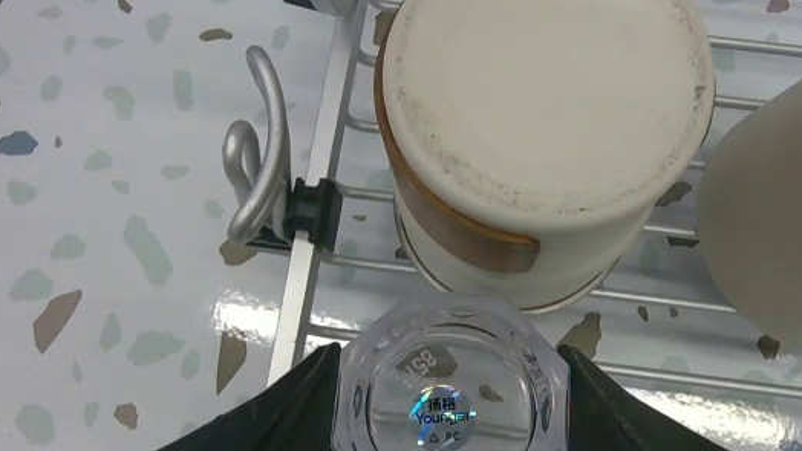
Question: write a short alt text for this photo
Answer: upside-down cups on a wire rack

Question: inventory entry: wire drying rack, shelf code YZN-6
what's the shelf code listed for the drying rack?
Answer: YZN-6

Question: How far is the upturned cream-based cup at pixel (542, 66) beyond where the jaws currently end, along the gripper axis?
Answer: 2.3 cm

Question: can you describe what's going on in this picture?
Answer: a gripper's camera is looking down at a metal wire rack standing on a speckled surface. an upside-down cream and brown cup sits on the rack, with another pale rounded item at the right edge. a clear plastic object with a shiny round sticker is in front, between the dark gripper fingers.

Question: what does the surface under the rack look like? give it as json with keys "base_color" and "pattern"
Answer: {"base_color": "white", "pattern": "terrazzo-style speckles in green, brown and grey"}

